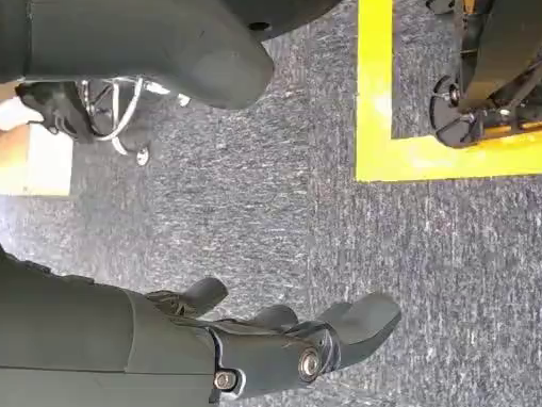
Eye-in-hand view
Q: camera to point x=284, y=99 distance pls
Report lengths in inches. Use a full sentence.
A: Point x=284, y=99 is at a depth of 33.5 in.
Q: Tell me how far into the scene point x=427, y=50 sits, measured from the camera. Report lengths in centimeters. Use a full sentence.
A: Point x=427, y=50 is at a depth of 66.0 cm.
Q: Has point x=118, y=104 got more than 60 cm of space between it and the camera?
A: Yes
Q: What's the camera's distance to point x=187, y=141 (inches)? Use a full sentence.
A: The distance from the camera to point x=187, y=141 is 41.2 in.
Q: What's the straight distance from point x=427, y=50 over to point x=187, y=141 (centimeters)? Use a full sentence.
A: Point x=187, y=141 lies at a distance from point x=427, y=50 of about 57.1 cm.
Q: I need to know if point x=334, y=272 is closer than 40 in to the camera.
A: Yes
